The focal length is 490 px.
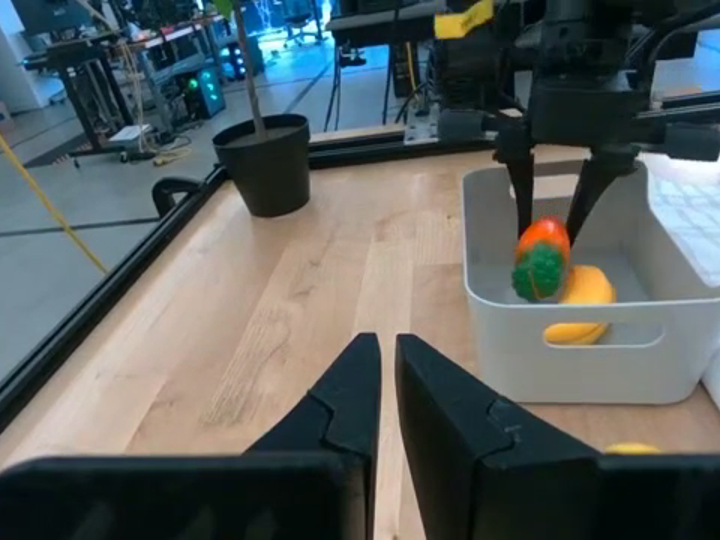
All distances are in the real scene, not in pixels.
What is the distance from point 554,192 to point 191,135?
4.284 metres

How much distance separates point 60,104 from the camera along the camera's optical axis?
213.40 inches

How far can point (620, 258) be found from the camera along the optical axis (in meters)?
0.393

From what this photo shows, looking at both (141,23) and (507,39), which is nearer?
(507,39)

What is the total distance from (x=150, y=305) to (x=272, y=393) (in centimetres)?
19.8

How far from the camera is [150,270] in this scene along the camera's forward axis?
52.9 centimetres

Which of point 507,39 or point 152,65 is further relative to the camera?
point 152,65

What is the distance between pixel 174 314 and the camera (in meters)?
0.447

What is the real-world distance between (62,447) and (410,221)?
0.368m

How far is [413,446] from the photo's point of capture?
89 mm

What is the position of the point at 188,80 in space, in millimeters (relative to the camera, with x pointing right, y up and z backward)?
(-1558, 1718, -4356)

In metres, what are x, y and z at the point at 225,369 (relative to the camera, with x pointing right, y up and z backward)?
(-0.103, -0.077, -0.369)

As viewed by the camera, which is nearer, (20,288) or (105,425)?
(105,425)

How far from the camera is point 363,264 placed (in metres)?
0.465

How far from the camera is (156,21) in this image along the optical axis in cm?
399.4

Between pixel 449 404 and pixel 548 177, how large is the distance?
1.244 feet

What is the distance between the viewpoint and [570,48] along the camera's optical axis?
0.289 m
